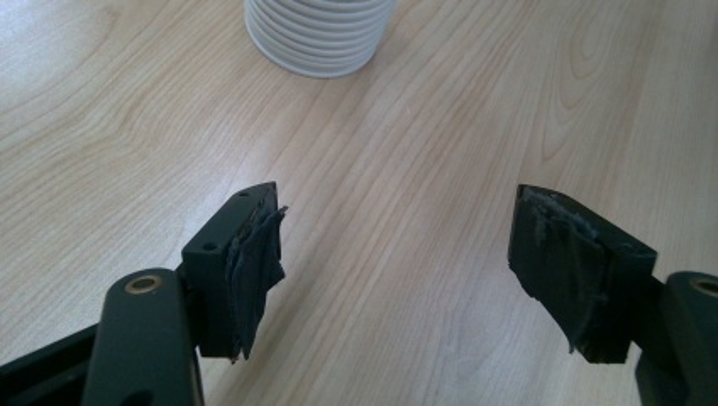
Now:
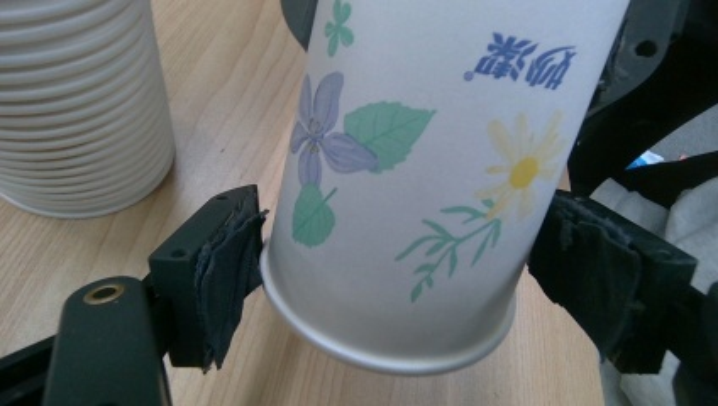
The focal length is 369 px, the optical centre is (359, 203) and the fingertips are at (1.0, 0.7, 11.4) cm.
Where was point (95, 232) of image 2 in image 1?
[313, 87]
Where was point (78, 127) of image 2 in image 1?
out of view
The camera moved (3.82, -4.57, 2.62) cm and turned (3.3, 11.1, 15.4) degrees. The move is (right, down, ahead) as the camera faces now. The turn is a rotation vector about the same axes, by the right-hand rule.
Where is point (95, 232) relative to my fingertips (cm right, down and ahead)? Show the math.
Match in image 1: (313, 87)
Lens distortion: small
Without the rotation = (313, 87) rotated by (-3.3, -11.1, -15.4) degrees = (212, 131)
Shift in x = 212 − 95 = 117 px
Pixels from centre = 212 − 359 = -147 px
Depth = (focal length × move right − pixels from centre × move ahead) / shift = (369 × 3.82 − (-147) × 2.62) / 117 = (1409.58 − (-385.14)) / 117 = 1794.72 / 117 = 15.3 cm
Right of the camera = (x − centre x) × depth / focal length = (95 − 359) × 15.3 / 369 = -10.9 cm
Down from the camera = (y − centre y) × depth / focal length = (232 − 203) × 15.3 / 369 = 1.2 cm
From the fingertips = (right, down, depth) − fingertips = (-10.9, 1.2, 15.3) − (1.0, 0.7, 11.4) = (-11.9, 0.5, 3.9) cm
Between the fingers? no
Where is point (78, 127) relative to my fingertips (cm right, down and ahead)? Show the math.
Match in image 1: out of view, so can't triangulate
Depth by eye ≈ 11.3 cm
Right of the camera = (x − centre x) × depth / focal length = (78 − 359) × 11.3 / 369 = -8.6 cm
Down from the camera = (y − centre y) × depth / focal length = (127 − 203) × 11.3 / 369 = -2.3 cm
From the fingertips = (right, down, depth) − fingertips = (-8.6, -2.3, 11.3) − (1.0, 0.7, 11.4) = (-9.6, -3.0, -0.1) cm
Between the fingers? no
